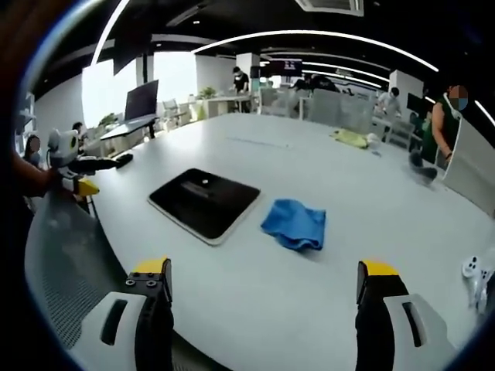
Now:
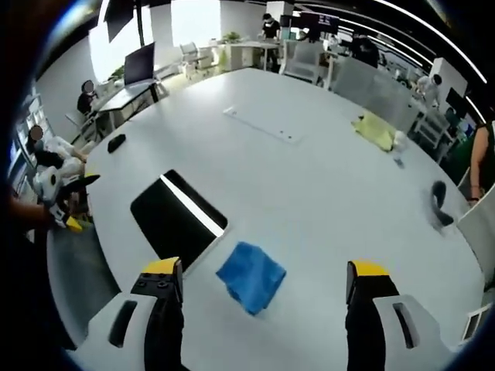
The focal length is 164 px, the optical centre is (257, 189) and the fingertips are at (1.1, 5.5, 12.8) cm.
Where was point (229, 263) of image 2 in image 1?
[272, 214]
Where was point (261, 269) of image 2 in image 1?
[304, 213]
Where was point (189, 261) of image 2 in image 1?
[226, 224]
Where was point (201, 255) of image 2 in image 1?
[238, 219]
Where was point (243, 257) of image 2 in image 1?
[283, 209]
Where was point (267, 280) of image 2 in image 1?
[313, 220]
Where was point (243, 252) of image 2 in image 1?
[282, 204]
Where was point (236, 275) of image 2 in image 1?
[281, 223]
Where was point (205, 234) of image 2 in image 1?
[238, 204]
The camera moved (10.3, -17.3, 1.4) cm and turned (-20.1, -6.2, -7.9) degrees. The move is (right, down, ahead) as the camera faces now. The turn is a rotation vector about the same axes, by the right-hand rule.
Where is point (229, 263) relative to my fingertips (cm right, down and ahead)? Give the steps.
Match in image 1: (272, 214)
Lens distortion: small
Corrected for the turn = (272, 214) rotated by (20.1, 6.2, 7.9) degrees = (291, 159)
Parallax in y = 159 - 263 = -104 px
Pixels from centre = 159 - 189 = -30 px
Depth = (focal length * move down - pixels from centre * move ahead) / parallax = (164 * (-17.3) - (-30) * 1.4) / (-104) = (-2837.2 - (-42)) / (-104) = -2795.2 / (-104) = 26.9 cm
Right of the camera ≈ -5.0 cm
Down from the camera ≈ 13.3 cm
Offset = (right, down, depth) - fingertips = (-5.0, 13.3, 26.9) - (1.1, 5.5, 12.8) = (-6.1, 7.8, 14.1) cm
Is that point where the fingertips would close? no
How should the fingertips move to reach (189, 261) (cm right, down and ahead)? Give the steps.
Match in image 1: (226, 224)
Lens distortion: too large to triangulate
Depth by eye ≈ 26.1 cm
Right of the camera ≈ -12.5 cm
Down from the camera ≈ 13.4 cm
Offset = (right, down, depth) - fingertips = (-12.5, 13.4, 26.1) - (1.1, 5.5, 12.8) = (-13.6, 7.9, 13.3) cm
Is that point where the fingertips would close? no
